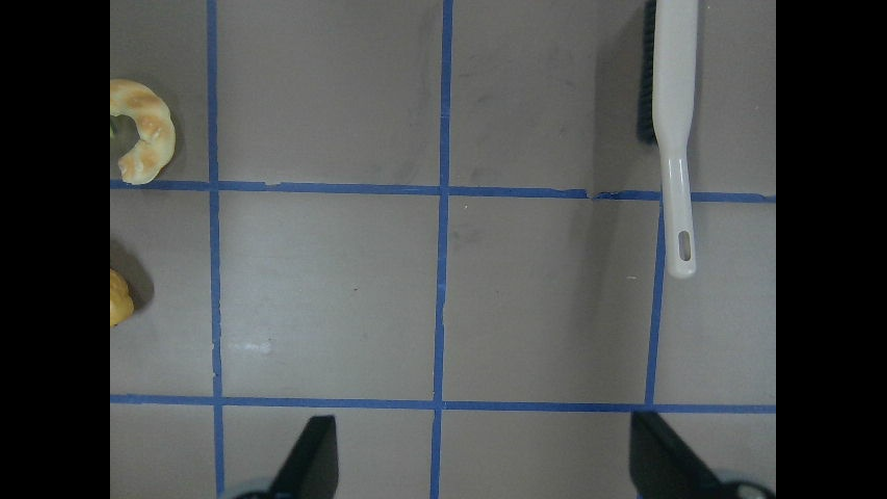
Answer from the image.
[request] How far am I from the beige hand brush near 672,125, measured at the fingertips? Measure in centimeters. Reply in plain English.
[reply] Around 39.6 cm, I'd say.
